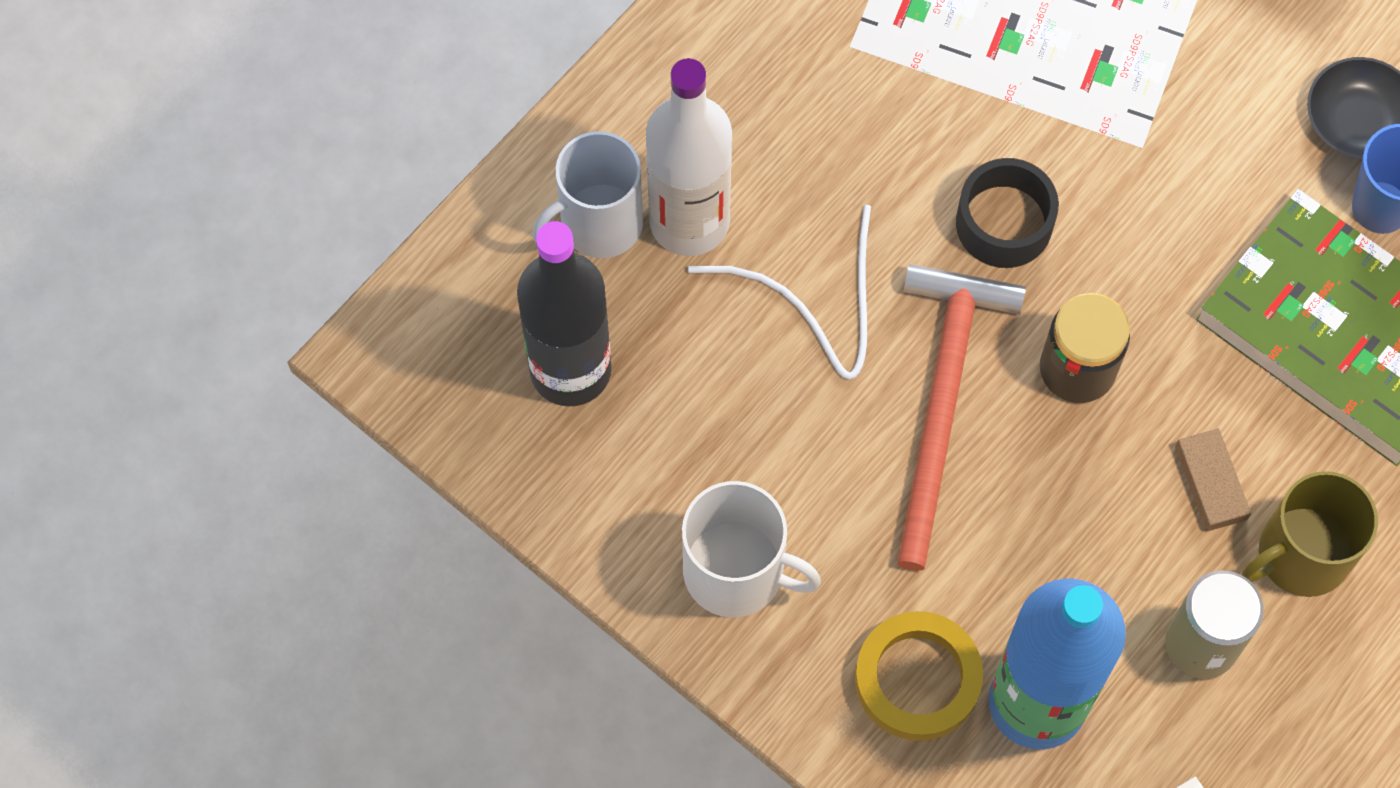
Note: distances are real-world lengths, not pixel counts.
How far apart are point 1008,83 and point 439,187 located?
113.0 centimetres

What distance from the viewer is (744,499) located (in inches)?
96.38

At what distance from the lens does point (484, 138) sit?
3632 millimetres

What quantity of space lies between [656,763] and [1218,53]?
1157 mm

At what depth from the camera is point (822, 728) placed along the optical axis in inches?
96.61

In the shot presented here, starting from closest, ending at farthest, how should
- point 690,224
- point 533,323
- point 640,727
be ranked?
point 533,323
point 690,224
point 640,727

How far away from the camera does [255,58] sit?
3673 millimetres

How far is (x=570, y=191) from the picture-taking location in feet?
8.56

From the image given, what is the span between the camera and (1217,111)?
2.66m

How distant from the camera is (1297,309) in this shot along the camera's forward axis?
2559mm

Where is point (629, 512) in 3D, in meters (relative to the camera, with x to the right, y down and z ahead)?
(-0.064, 0.107, 2.523)

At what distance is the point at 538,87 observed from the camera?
3.66 m

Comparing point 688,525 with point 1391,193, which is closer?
point 688,525

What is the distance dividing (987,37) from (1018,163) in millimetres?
164

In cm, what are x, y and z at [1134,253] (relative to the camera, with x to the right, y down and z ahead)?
(40.8, -13.2, 261.1)

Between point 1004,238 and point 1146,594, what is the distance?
0.37 metres

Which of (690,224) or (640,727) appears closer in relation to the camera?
(690,224)
